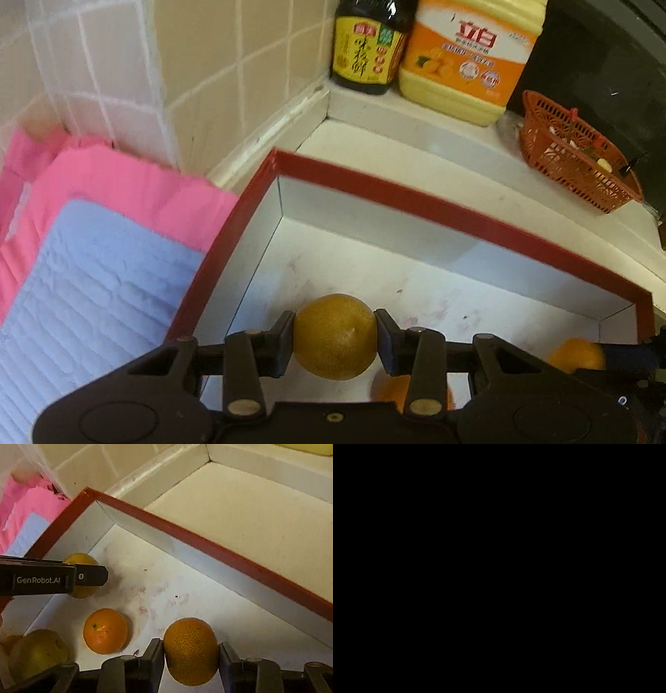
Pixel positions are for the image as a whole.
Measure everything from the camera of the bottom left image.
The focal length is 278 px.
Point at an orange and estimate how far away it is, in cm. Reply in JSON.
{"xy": [190, 651], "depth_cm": 12.3}
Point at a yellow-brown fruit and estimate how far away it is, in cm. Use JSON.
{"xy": [38, 653], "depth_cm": 22.2}
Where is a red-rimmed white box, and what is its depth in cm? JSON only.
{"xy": [228, 554], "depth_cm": 18.5}
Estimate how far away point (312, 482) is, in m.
0.34
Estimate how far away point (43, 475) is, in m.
0.41
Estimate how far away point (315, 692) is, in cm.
6.9
